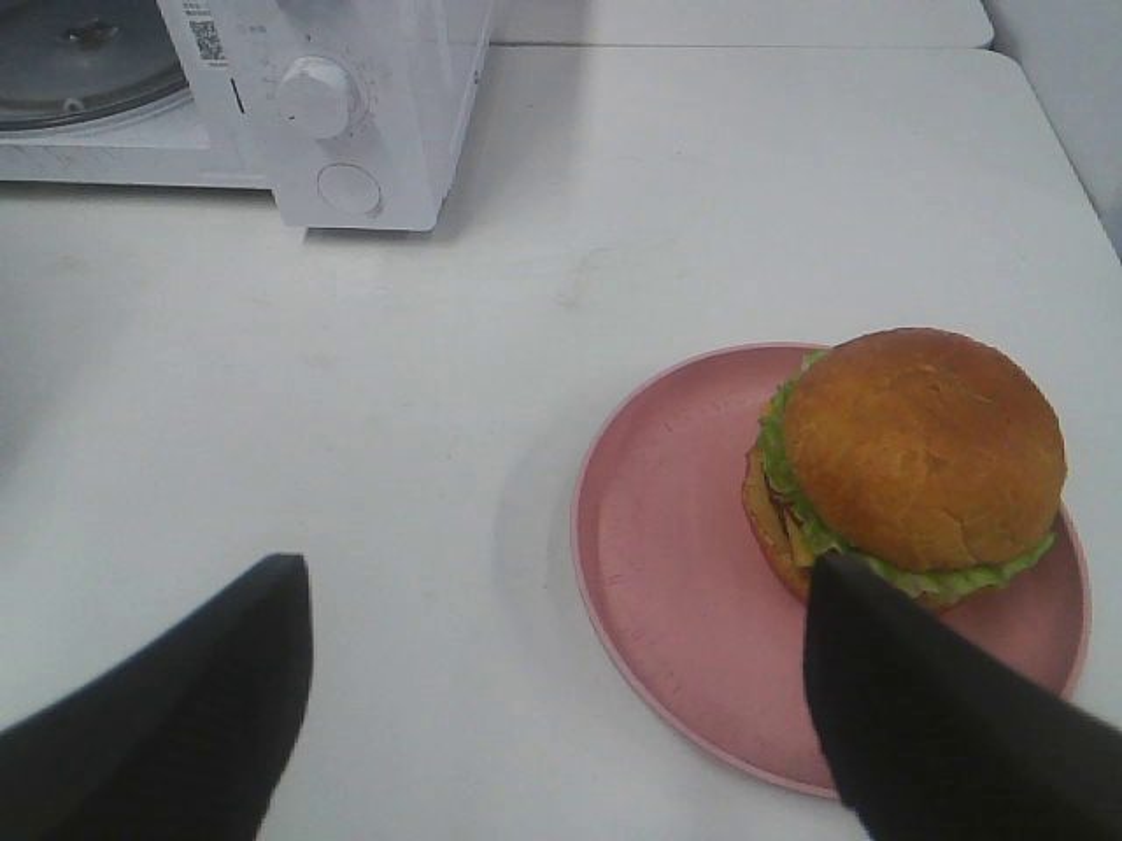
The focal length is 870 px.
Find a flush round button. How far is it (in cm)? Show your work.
Location: (347, 188)
Endpoints: (318, 184), (381, 193)
Apparent size = sqrt((381 - 318)^2 + (193 - 184)^2) = 64 px
Physical size: about 3.6 cm
Distance = focal length * physical size / apparent size = 870 * 3.6 / 64 = 48.9 cm
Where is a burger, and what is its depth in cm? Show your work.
Location: (905, 454)
Endpoints: (746, 454), (1063, 478)
Apparent size = sqrt((1063 - 746)^2 + (478 - 454)^2) = 318 px
Physical size: about 12.4 cm
Distance = focal length * physical size / apparent size = 870 * 12.4 / 318 = 33.9 cm
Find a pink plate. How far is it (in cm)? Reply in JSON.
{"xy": [695, 621], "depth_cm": 37.1}
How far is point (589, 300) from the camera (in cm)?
50.6
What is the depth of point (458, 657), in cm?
36.9
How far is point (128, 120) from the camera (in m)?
0.538
